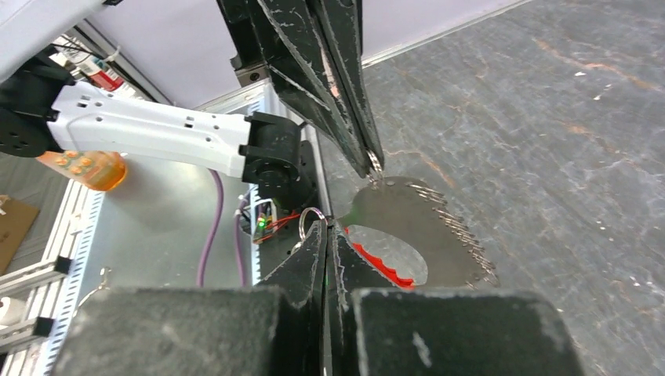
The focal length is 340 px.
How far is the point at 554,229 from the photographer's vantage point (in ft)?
1.231

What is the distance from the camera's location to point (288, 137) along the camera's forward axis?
1.352 ft

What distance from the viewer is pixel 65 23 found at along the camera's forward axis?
25.0 cm

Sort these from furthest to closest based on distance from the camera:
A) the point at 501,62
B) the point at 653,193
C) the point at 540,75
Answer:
the point at 501,62 → the point at 540,75 → the point at 653,193

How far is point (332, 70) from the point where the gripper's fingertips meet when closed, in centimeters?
6.9

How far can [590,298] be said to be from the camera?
33.3 cm

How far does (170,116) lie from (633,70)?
57.9cm

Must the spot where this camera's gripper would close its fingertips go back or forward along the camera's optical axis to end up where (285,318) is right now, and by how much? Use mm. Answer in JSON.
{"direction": "back", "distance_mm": 109}

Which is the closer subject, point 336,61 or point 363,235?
point 336,61

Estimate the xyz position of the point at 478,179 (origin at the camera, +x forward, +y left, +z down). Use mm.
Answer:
(434, -190, -12)

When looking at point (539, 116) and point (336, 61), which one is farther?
point (539, 116)

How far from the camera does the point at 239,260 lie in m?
0.492

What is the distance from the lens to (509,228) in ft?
1.287

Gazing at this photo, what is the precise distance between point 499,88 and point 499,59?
0.060m

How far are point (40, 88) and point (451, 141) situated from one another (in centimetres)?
48.1

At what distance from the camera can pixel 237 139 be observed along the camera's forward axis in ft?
1.273

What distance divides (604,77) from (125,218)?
795 mm

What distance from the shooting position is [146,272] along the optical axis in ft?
1.788

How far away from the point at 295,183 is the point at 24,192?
9.308 feet

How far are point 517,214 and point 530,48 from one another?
279mm

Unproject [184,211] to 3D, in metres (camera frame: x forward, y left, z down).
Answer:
(0.584, 0.253, 0.039)

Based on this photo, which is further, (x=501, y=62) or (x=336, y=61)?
(x=501, y=62)

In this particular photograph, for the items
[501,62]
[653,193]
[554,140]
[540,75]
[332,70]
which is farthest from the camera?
[501,62]

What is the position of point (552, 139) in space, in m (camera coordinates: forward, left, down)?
(0.427, -0.281, -0.063)

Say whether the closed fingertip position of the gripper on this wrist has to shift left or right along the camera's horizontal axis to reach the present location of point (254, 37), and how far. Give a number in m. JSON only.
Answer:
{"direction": "left", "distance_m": 0.039}

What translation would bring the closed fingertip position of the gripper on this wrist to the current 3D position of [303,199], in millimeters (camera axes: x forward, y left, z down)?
(332, 37, -2)

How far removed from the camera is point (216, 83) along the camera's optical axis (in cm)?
68.9
